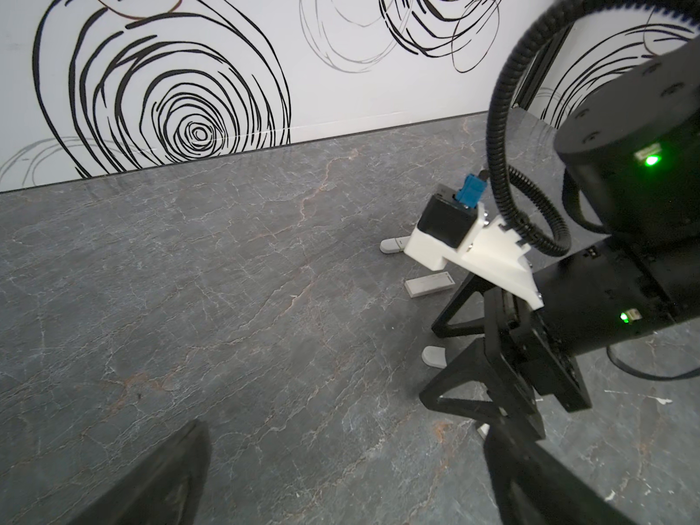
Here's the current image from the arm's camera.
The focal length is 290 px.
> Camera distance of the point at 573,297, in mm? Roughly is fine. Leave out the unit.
180
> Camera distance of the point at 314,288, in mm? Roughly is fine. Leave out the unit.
318
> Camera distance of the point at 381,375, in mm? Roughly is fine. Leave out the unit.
269
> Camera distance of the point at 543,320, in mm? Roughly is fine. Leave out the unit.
189
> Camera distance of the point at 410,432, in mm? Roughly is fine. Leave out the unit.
243
